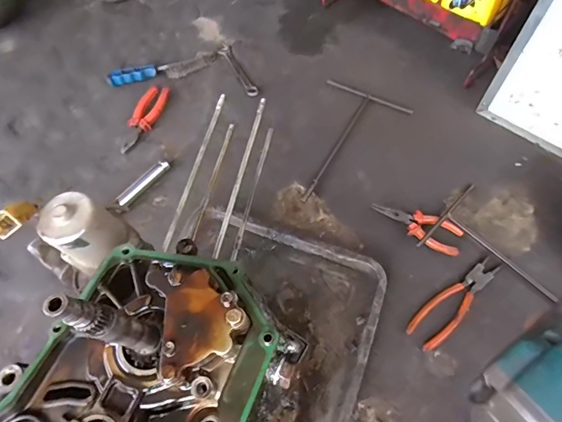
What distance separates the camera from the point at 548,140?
678mm

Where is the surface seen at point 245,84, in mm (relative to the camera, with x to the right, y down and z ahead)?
(-76, -276, 816)

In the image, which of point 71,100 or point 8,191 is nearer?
point 8,191

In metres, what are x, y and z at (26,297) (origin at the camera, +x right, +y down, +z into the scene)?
(-0.425, 0.145, 0.642)

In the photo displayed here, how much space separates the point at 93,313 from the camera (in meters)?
0.21

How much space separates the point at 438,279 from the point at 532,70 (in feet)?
1.28

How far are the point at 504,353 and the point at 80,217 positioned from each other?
1.061 ft

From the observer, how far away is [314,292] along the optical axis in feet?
1.95

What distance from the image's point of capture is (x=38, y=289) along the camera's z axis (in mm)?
649

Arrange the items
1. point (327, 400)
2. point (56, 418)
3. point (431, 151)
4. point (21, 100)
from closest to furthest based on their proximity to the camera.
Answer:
1. point (56, 418)
2. point (327, 400)
3. point (431, 151)
4. point (21, 100)

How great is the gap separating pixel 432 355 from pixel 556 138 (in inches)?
18.35

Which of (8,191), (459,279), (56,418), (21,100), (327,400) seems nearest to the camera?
(56,418)

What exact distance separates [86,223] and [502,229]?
2.065 ft

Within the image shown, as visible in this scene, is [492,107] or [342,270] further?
[492,107]

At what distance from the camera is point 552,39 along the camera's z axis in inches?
21.94

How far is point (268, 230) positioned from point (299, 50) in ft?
1.50

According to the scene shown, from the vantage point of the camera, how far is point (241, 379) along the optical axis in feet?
0.85

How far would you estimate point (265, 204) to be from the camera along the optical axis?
0.68 m

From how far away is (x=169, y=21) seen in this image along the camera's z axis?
94.2 centimetres

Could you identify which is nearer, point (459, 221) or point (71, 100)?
point (459, 221)

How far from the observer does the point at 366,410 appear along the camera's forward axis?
1.709 ft

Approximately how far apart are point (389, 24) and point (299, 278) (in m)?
0.62

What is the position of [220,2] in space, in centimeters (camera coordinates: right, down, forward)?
(-15.8, -55.3, 99.1)
